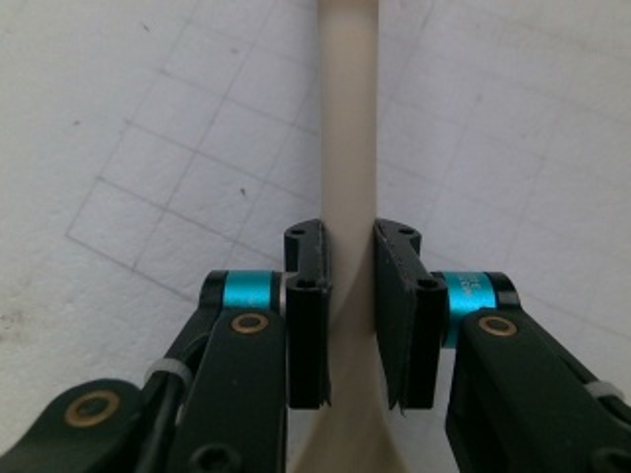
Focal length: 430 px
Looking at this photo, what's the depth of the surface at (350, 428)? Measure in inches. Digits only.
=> 3.6
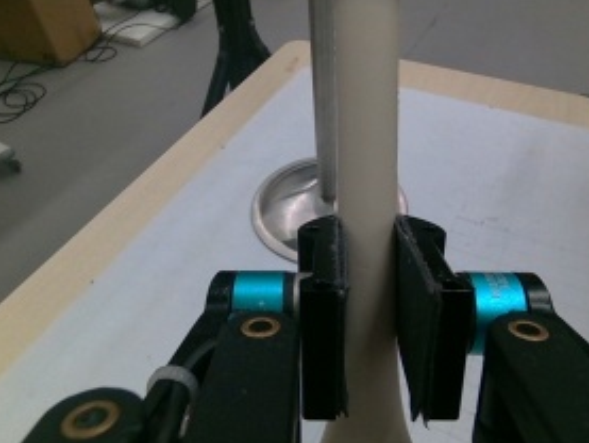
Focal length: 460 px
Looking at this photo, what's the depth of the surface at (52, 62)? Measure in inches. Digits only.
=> 80.2
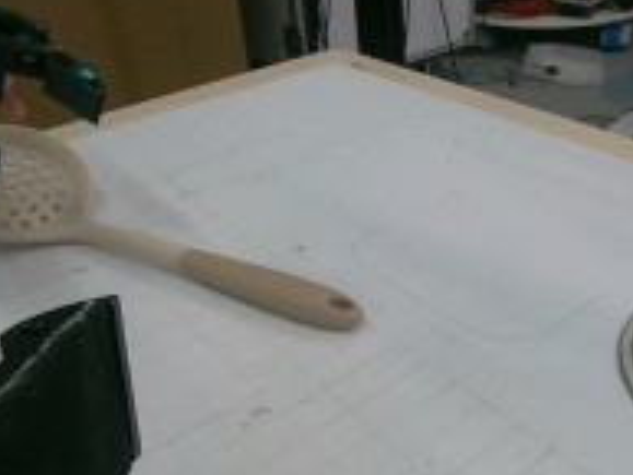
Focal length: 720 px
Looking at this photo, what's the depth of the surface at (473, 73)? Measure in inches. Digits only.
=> 110.0
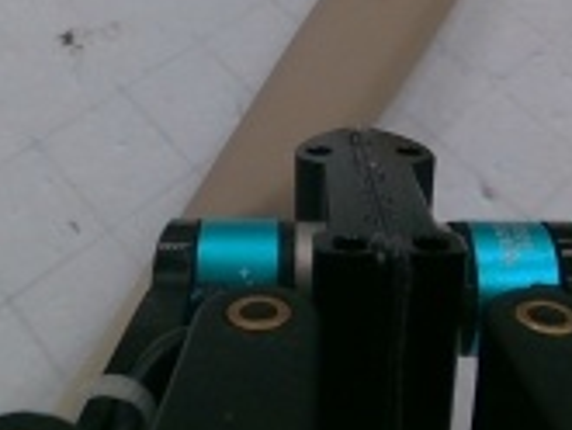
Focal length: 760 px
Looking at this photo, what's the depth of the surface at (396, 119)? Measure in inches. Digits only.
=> 5.8
